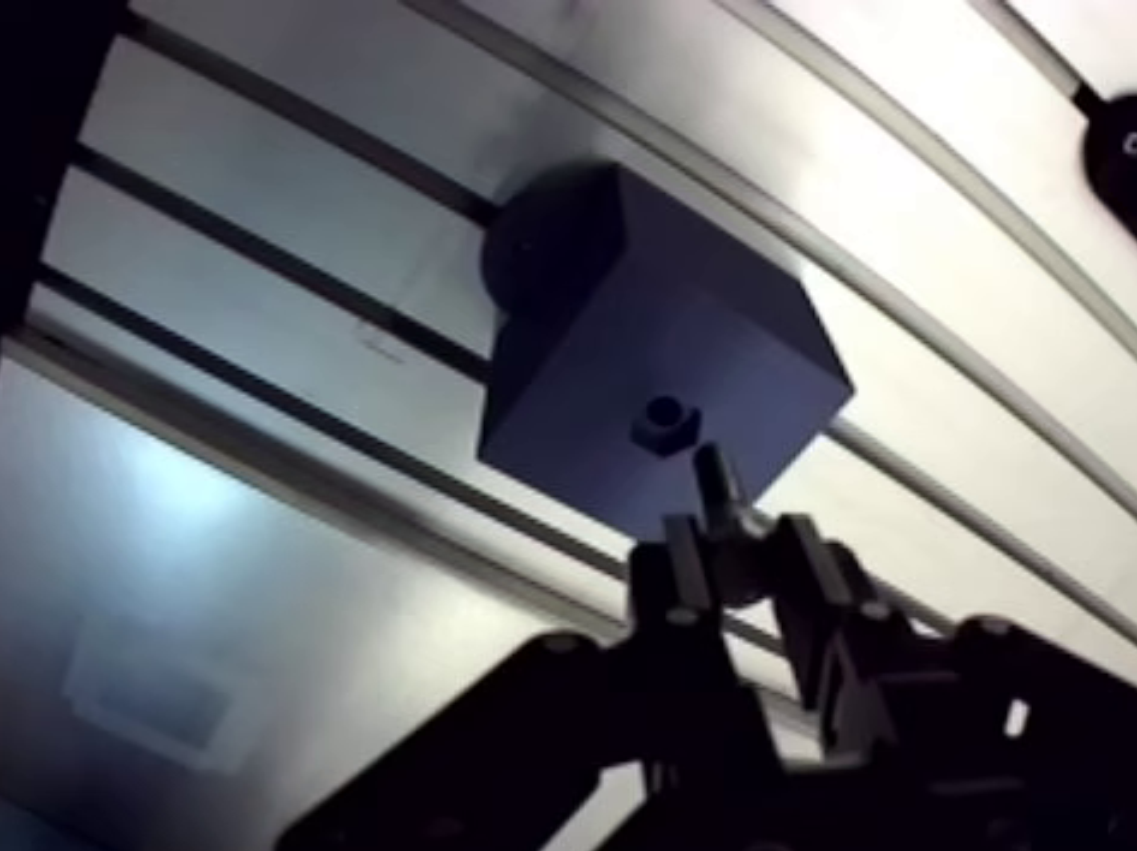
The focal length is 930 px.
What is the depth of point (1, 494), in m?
0.332
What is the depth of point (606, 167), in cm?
27.4
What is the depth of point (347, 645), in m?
0.381
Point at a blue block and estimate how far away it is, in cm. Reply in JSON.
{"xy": [662, 356], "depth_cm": 23.3}
